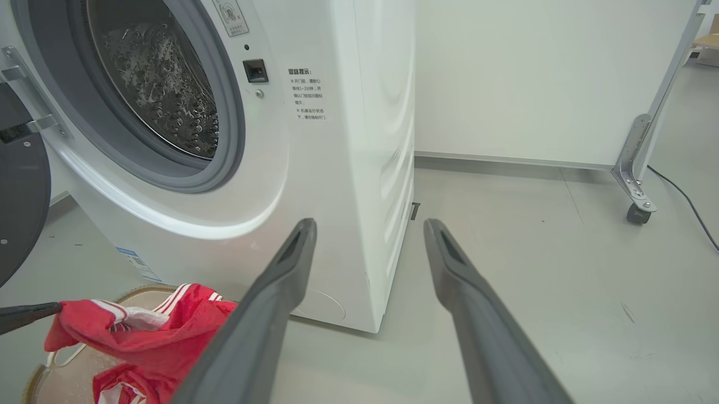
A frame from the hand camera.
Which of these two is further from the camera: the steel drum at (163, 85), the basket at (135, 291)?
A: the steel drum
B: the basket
A: the steel drum
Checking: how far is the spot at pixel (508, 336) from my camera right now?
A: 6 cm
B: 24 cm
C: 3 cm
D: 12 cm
A: 6 cm
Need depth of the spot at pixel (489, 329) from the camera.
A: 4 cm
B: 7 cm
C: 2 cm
B: 7 cm
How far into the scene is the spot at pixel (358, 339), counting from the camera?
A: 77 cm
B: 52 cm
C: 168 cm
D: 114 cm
B: 52 cm
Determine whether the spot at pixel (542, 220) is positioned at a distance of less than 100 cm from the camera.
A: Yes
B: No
A: Yes
